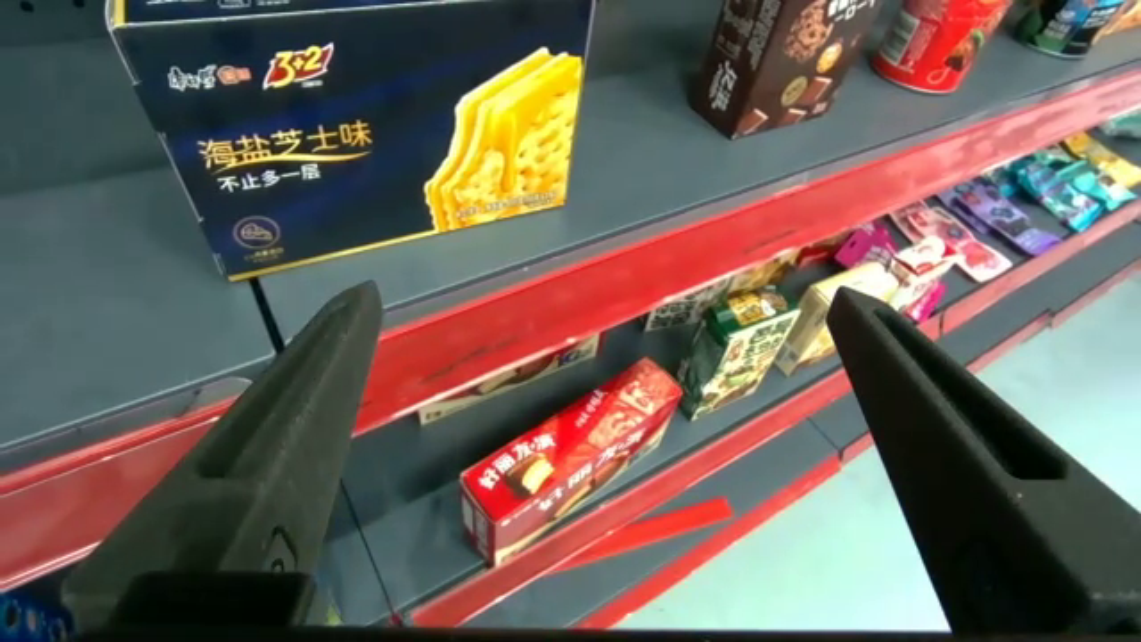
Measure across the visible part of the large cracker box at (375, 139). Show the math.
True size ~ 15.1 cm
Edge pixels: (163, 139), (571, 139)
Apparent size = 571 - 163 = 408 px
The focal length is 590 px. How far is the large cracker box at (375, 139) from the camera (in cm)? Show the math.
Depth = focal length * true size / apparent size = 590 * 15.1 / 408 = 21.8 cm
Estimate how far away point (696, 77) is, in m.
0.391
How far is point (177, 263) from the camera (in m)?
0.242
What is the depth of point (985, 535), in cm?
7.8
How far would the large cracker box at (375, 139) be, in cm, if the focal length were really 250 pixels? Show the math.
Depth = focal length * true size / apparent size = 250 * 15.1 / 408 = 9.3 cm
